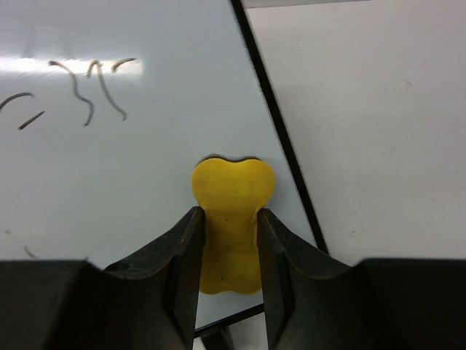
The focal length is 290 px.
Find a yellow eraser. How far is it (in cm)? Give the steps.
Pixel: (231, 189)
Edge pixels: (233, 161), (233, 291)
Size in the image = 291 − 161 = 130 px
Physical size ≈ 6.6 cm
Depth = focal length × physical size / size in the image = 290 × 6.6 / 130 = 14.7 cm
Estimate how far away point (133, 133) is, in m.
0.143
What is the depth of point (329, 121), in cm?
23.1
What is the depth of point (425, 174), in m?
0.203
